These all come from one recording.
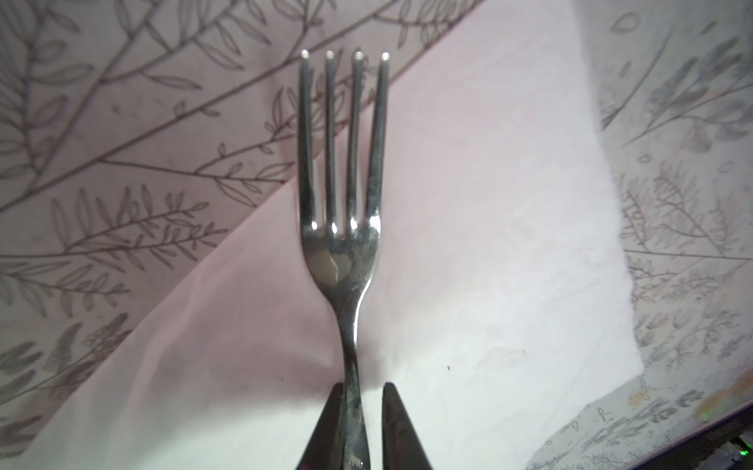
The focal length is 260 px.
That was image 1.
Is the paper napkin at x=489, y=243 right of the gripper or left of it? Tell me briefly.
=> Right.
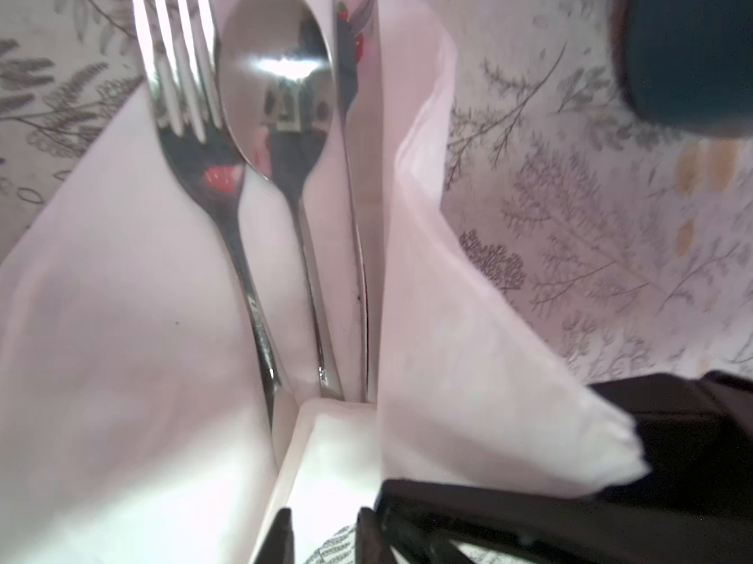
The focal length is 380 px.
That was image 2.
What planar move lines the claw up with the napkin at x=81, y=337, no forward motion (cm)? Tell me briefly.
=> Slide 6.8 centimetres left and 3.4 centimetres up.
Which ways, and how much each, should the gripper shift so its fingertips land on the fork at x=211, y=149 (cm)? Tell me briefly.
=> 3.3 centimetres left, 7.7 centimetres up and 6.0 centimetres forward to reach the fork at x=211, y=149.
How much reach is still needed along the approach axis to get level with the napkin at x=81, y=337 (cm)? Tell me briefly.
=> About 3.2 centimetres, forward only.
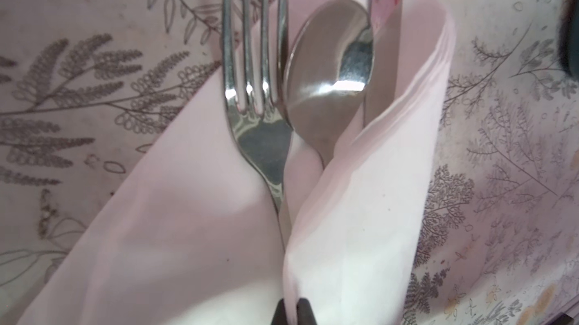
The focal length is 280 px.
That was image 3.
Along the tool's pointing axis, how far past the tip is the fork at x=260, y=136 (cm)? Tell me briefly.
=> 2.7 centimetres or so.
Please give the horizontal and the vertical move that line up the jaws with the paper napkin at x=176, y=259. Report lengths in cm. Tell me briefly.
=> 3.9 centimetres left and 1.8 centimetres up should do it.
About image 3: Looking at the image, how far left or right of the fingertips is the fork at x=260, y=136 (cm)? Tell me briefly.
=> 1.1 centimetres left, roughly.
